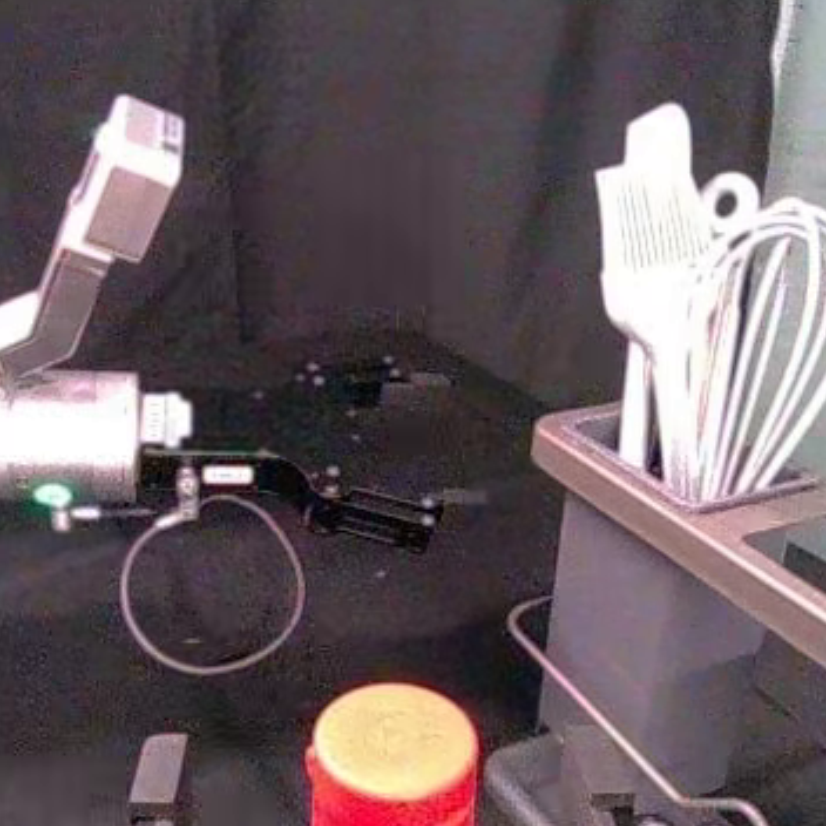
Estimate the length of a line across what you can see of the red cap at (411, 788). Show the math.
Actual span ≈ 2.7 cm
Opposite edges: (313, 788), (475, 788)
Span in the image = 475 − 313 = 162 px
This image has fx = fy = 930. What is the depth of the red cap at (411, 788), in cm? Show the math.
Distance from the camera = focal length × actual span ÷ span in the image = 930 × 2.7 ÷ 162 = 15.5 cm
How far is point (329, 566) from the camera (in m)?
0.52
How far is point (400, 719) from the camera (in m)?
0.16
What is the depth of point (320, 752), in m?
0.16
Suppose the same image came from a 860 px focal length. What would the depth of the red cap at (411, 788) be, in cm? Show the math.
Distance from the camera = focal length × actual span ÷ span in the image = 860 × 2.7 ÷ 162 = 14.3 cm
